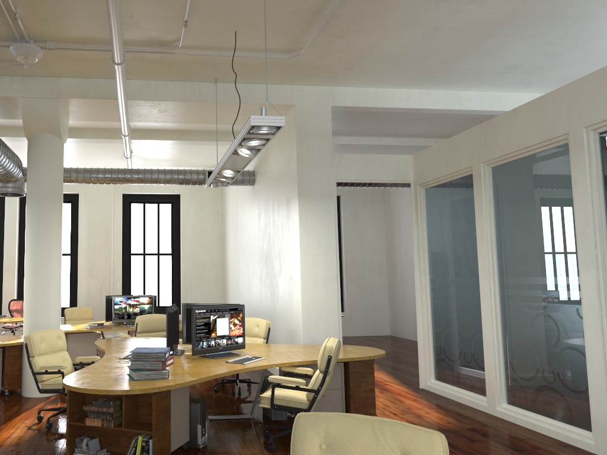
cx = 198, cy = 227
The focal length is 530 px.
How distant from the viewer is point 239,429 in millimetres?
5575

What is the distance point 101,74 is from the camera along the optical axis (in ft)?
24.0

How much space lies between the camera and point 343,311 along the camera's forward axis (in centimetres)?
1480

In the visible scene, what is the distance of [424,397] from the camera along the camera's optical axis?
22.9 ft

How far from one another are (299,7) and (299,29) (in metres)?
0.50

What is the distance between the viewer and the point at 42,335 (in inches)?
237

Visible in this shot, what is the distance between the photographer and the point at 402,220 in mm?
14002

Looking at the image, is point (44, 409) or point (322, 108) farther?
point (322, 108)

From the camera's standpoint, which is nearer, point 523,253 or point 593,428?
point 593,428

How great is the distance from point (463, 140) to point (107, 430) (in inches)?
214

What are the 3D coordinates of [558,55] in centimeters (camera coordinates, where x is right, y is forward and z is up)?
(467, 681, 223)

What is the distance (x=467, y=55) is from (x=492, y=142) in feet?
4.71

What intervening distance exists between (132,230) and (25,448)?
16869 mm

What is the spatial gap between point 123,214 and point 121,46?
9.07 metres

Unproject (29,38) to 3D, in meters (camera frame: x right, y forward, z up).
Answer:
(-1.99, 6.22, 2.23)

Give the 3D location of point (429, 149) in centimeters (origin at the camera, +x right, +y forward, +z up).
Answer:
(325, 741, 110)

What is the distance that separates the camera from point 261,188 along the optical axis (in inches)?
391

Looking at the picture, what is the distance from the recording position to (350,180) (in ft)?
25.4

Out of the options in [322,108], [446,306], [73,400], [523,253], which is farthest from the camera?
[322,108]

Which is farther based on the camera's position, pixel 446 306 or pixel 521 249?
pixel 446 306

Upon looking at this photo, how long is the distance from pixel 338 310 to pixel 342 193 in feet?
26.3

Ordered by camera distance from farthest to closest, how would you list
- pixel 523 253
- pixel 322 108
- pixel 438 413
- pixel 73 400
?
pixel 322 108
pixel 438 413
pixel 523 253
pixel 73 400

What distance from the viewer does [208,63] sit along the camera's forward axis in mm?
6955
